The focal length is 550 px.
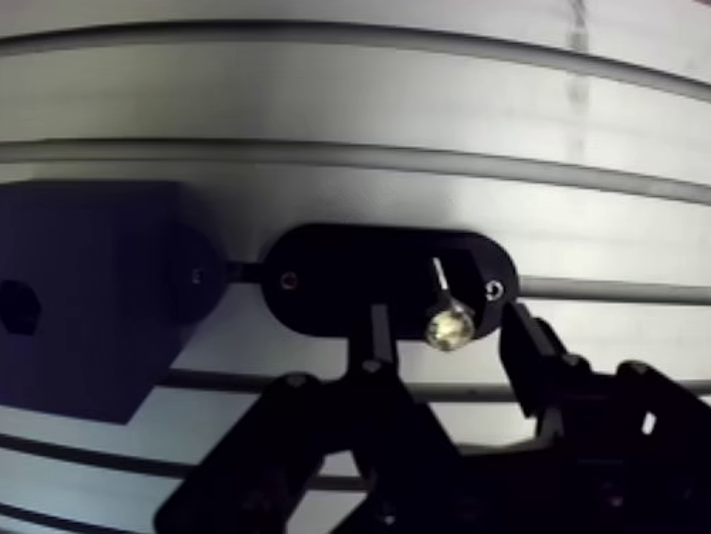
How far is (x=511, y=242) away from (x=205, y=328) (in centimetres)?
13.6

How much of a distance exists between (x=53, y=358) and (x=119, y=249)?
0.044 metres

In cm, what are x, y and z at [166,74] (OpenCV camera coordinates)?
(-7.8, -8.0, 20.6)

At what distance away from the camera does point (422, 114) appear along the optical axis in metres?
0.212

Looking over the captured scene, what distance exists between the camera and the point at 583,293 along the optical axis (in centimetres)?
23.5

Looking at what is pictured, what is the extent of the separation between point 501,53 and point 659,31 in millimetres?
81

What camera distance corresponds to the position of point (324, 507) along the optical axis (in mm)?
247

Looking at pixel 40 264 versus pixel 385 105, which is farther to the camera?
pixel 385 105

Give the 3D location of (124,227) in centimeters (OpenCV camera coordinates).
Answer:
(-7.1, -1.2, 15.6)

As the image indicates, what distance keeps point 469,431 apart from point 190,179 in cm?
16.6

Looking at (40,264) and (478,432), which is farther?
(478,432)

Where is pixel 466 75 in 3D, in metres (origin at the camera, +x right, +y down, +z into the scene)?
(0.045, -0.078, 0.210)

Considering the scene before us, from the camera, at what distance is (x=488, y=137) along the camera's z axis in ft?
0.705

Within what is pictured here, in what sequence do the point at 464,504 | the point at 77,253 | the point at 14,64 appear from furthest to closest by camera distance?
the point at 14,64 > the point at 77,253 > the point at 464,504

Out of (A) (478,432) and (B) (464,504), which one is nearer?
(B) (464,504)

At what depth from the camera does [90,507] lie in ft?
0.805

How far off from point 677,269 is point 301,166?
181mm

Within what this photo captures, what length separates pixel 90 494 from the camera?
0.799 feet

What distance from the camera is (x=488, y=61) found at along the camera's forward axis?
209 mm

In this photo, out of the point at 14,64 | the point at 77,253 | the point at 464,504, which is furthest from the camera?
the point at 14,64

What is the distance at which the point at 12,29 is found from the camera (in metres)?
0.197

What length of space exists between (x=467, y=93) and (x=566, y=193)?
0.061 metres

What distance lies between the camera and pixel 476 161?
0.222m
